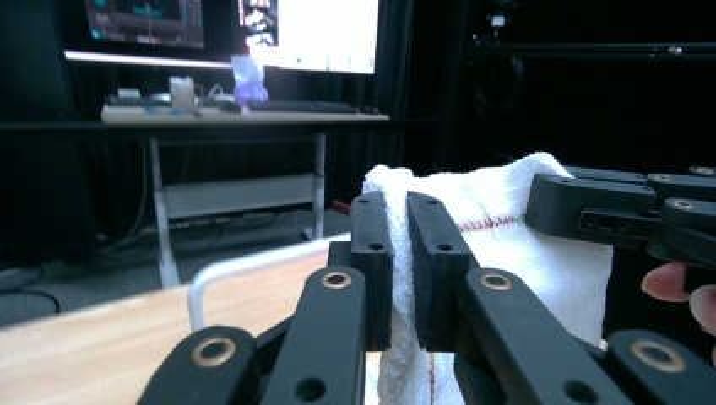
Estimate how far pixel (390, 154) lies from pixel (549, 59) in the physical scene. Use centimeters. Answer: 145
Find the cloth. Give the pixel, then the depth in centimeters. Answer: (509, 228), 14 cm
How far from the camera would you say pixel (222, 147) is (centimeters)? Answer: 197
